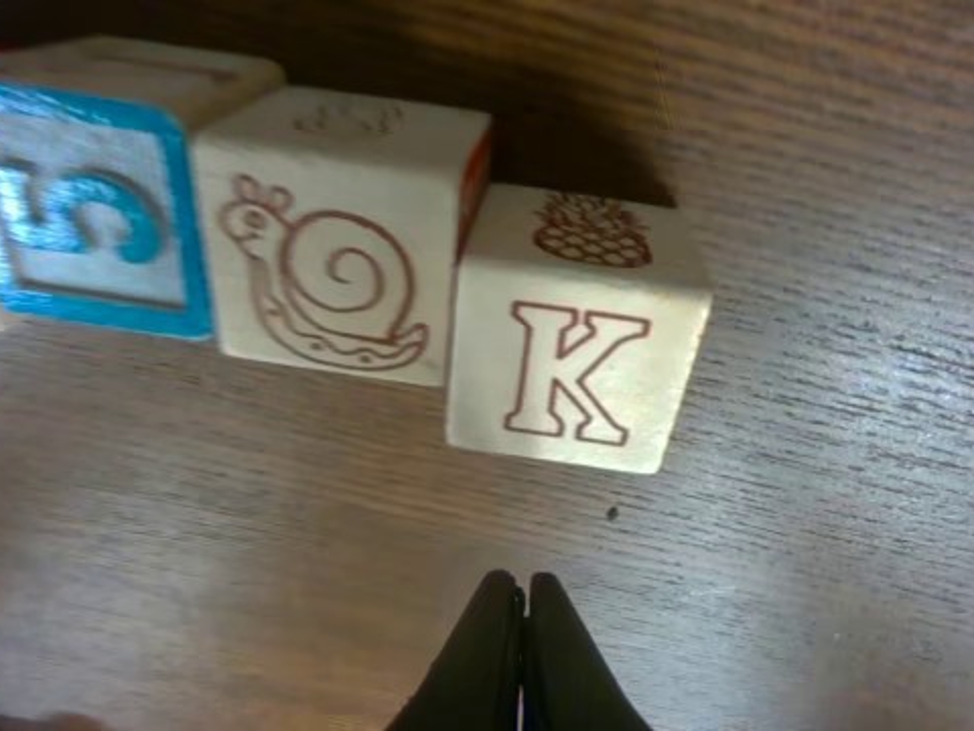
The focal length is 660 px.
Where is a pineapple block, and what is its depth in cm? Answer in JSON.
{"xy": [585, 301], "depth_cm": 8.1}
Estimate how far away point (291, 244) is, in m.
0.080
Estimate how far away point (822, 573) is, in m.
0.146
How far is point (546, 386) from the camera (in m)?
0.088
